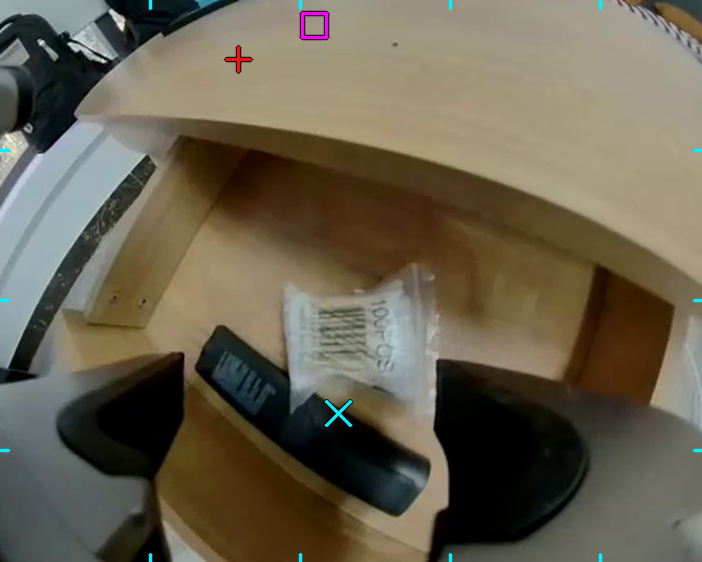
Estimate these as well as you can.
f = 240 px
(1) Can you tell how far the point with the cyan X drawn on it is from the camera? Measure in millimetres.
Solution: 150 mm
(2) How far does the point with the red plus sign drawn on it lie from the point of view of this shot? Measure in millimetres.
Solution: 107 mm
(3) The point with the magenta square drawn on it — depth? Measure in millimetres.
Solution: 110 mm
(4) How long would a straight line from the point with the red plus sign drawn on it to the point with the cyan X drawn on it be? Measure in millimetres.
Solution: 240 mm
